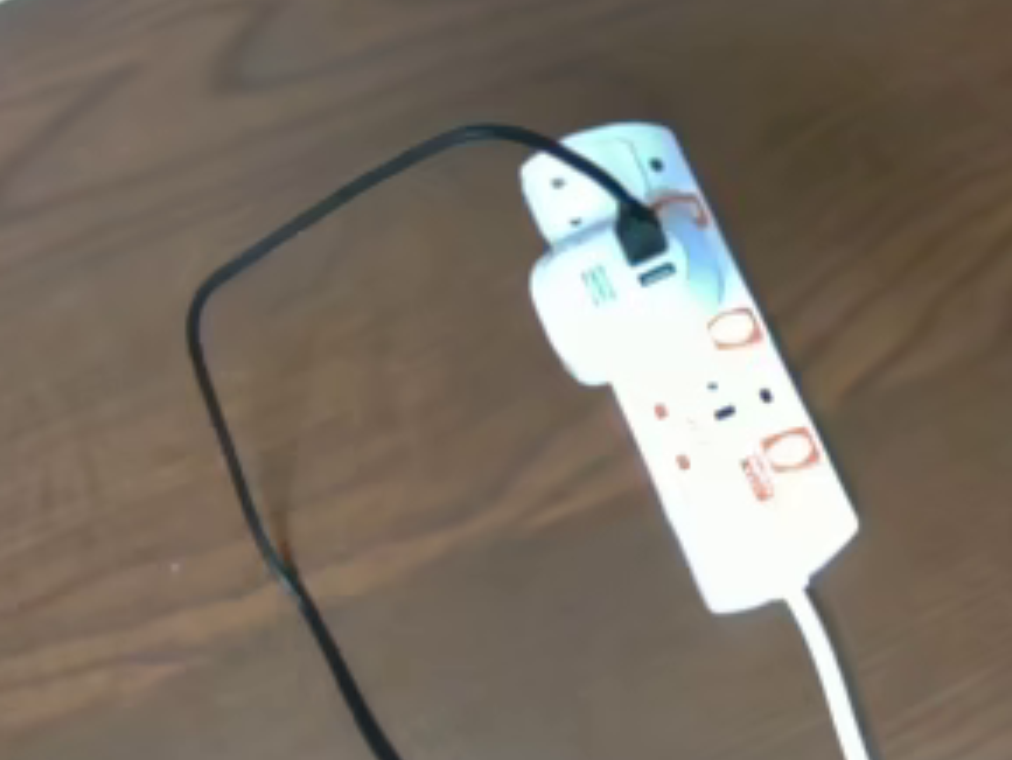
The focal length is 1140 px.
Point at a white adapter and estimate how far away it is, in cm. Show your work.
Location: (660, 330)
Edge pixels: (618, 395), (764, 326)
Size in pixels = √((764 - 618)² + (395 - 326)²) = 161 px
Real size ≈ 6.4 cm
Depth = focal length · real size / size in pixels = 1140 · 6.4 / 161 = 45.3 cm
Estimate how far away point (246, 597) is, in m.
0.478
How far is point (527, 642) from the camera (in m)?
0.460
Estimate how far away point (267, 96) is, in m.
0.523
